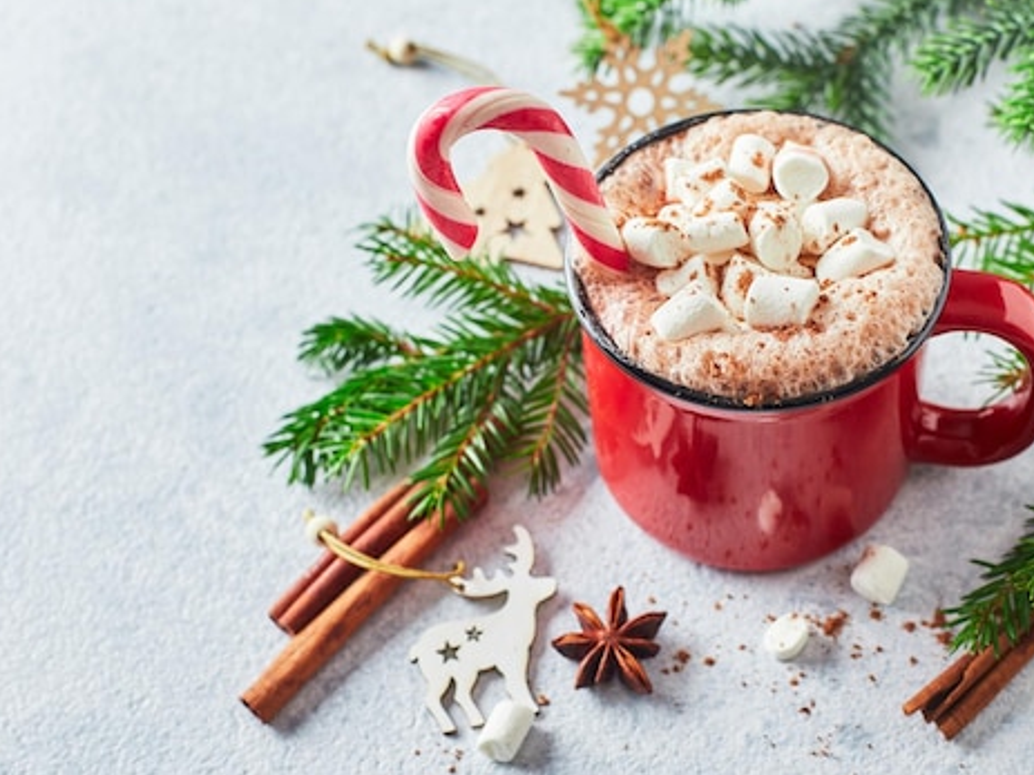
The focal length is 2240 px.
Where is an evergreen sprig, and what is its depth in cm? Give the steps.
Location: (443, 380)
Edges: (266, 441), (579, 347)
Apparent size = sqrt((579 - 266)**2 + (441 - 347)**2) = 327 px
True size ~ 8.1 cm
Distance from the camera = focal length * true size / apparent size = 2240 * 8.1 / 327 = 55.5 cm
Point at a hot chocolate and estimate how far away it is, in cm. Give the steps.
Location: (764, 255)
Edges: (577, 264), (943, 251)
Apparent size = sqrt((943 - 577)**2 + (264 - 251)**2) = 366 px
True size ~ 8.0 cm
Distance from the camera = focal length * true size / apparent size = 2240 * 8.0 / 366 = 49.0 cm
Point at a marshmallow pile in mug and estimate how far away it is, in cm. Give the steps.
Location: (749, 240)
Edges: (639, 262), (867, 213)
Apparent size = sqrt((867 - 639)**2 + (262 - 213)**2) = 233 px
True size ~ 5.1 cm
Distance from the camera = focal length * true size / apparent size = 2240 * 5.1 / 233 = 49.0 cm
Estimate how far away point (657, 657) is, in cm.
52.7
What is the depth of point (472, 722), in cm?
51.8
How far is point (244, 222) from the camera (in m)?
0.617
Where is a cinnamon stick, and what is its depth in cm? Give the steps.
Location: (342, 619)
Edges: (251, 711), (483, 490)
Apparent size = sqrt((483 - 251)**2 + (711 - 490)**2) = 320 px
True size ~ 7.6 cm
Distance from the camera = focal length * true size / apparent size = 2240 * 7.6 / 320 = 53.2 cm
